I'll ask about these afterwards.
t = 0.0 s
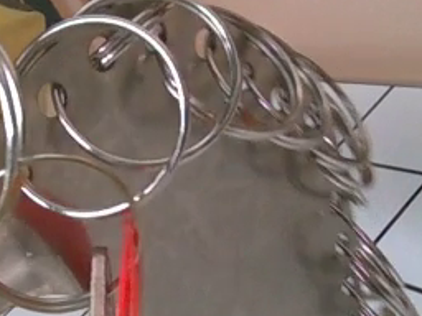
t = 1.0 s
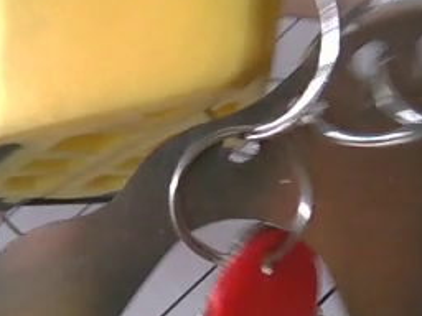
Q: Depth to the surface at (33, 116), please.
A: 3.4 inches
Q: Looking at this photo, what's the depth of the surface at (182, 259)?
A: 21.9 inches
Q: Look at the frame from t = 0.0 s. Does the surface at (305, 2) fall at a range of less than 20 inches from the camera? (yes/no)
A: no
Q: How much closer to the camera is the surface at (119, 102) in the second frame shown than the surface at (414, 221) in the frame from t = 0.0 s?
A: 16.2 inches
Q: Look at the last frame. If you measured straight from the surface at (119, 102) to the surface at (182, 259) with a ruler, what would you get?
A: 18.9 inches
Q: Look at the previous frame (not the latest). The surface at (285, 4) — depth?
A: 27.7 inches
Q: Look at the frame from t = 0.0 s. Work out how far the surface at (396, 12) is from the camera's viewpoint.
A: 24.3 inches
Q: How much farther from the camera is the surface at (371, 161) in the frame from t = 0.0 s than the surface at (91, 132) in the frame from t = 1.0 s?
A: 18.8 inches
